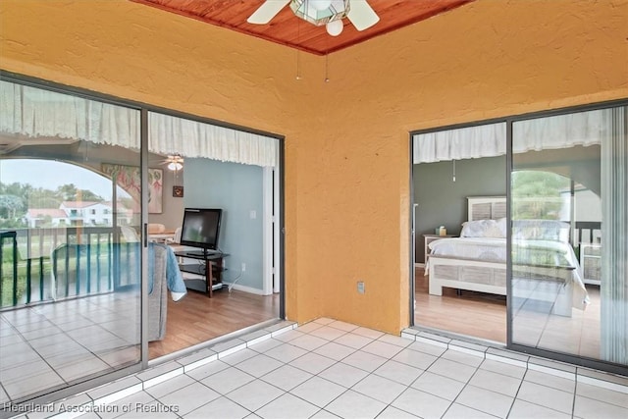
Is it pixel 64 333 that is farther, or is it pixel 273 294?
pixel 273 294

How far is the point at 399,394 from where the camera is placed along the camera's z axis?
2.24 meters

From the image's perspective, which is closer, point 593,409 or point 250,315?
point 593,409

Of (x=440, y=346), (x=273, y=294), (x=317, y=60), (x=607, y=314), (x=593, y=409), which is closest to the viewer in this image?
(x=593, y=409)

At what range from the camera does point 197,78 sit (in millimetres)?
2725

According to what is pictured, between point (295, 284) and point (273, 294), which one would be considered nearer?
point (295, 284)

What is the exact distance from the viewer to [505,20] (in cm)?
258

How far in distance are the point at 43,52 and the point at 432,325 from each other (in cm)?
379

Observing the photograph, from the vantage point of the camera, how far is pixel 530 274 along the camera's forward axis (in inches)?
110

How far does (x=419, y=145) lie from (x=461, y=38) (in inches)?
44.1

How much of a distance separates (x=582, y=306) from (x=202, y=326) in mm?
3328

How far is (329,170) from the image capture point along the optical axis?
3738mm

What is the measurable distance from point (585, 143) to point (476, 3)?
4.43 ft

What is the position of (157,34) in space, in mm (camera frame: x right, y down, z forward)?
(-1131, -1262, 2473)

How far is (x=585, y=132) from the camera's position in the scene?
2.52m

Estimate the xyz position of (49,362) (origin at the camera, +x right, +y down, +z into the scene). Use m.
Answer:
(-1.78, 1.03, 2.31)

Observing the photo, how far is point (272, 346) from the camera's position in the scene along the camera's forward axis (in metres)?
3.05

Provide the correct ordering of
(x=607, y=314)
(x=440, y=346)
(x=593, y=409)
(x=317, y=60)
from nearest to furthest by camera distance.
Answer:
(x=593, y=409)
(x=607, y=314)
(x=440, y=346)
(x=317, y=60)

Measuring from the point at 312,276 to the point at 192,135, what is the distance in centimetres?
188

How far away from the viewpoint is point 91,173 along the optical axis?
2359 millimetres

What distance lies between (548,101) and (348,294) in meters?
2.43

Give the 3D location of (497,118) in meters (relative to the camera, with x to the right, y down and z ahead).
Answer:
(1.48, -0.74, 2.76)

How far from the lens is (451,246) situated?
15.6 ft
